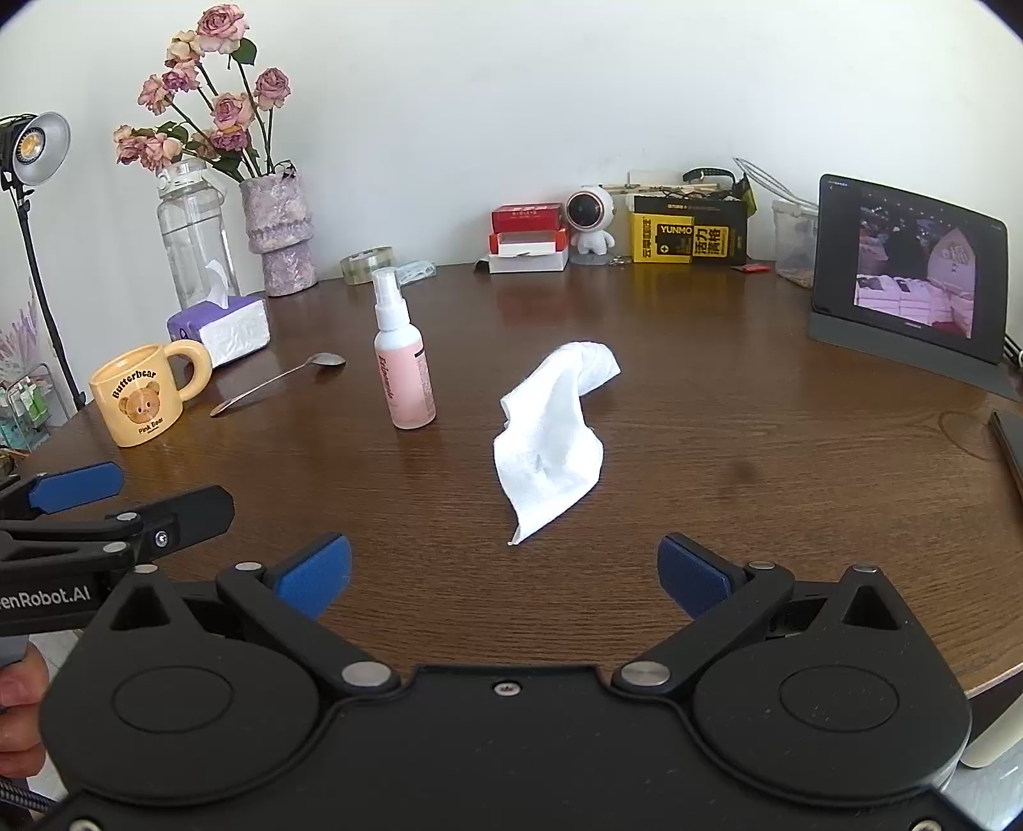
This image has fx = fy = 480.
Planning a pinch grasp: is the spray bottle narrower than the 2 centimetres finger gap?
no
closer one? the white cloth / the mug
the white cloth
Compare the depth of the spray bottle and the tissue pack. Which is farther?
the tissue pack
